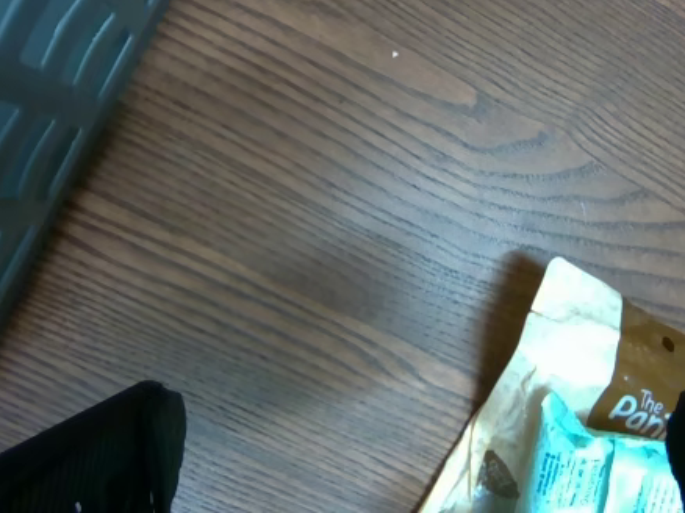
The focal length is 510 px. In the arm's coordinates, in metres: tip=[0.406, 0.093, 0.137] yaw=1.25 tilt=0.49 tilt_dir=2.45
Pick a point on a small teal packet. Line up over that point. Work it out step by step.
Small teal packet: pixel (601, 473)
Spot straight below the gripper: (357, 301)
Offset right in the image ≈ 0.100 m
Offset up in the image ≈ -0.068 m
Image right, in the arm's axes = (cos(yaw), sin(yaw)) = (cos(1.25), sin(1.25)) = (0.315, 0.949)
Image up, in the arm's axes = (-sin(yaw), cos(yaw)) = (-0.949, 0.315)
Move = offset right × image right + offset up × image up = 0.100 × (0.315, 0.949) + (-0.068) × (-0.949, 0.315) = (0.096, 0.073) m
New position = tip + move = (0.406, 0.093) + (0.096, 0.073) = (0.502, 0.166) m
Length of the move = √(0.096² + 0.073²) = 0.121 m
Already lined up (within 0.02 m)? 0.121 ≥ 0.02, so no
